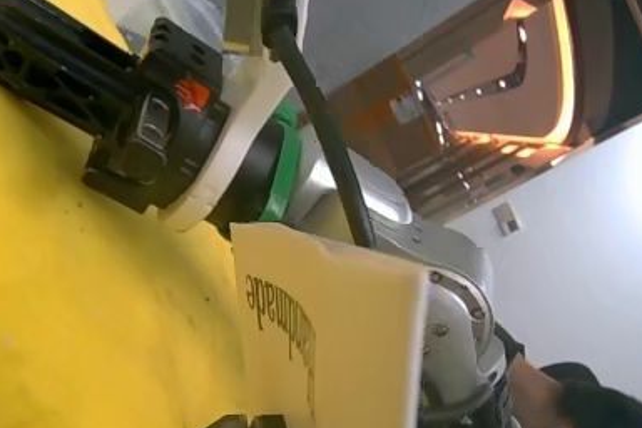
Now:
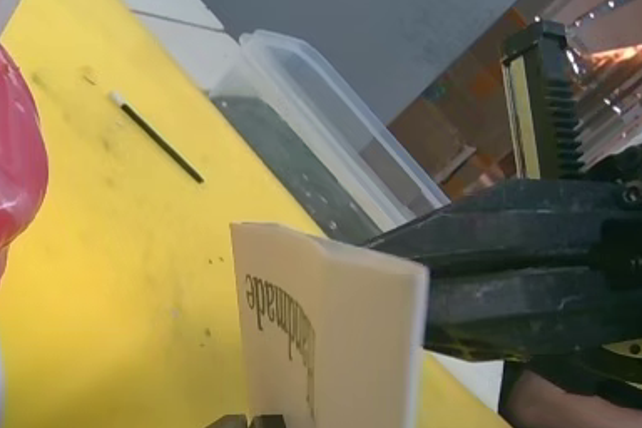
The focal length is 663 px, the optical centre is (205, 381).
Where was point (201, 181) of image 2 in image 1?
hidden
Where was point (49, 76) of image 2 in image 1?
out of view
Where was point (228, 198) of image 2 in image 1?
hidden
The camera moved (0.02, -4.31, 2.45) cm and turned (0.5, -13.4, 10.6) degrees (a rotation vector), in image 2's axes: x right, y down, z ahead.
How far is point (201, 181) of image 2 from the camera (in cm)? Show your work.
Same point in image 1: hidden, so can't triangulate
Depth ≈ 30.0 cm
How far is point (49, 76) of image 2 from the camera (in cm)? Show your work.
Same point in image 1: out of view, so can't triangulate
Depth ≈ 26.2 cm
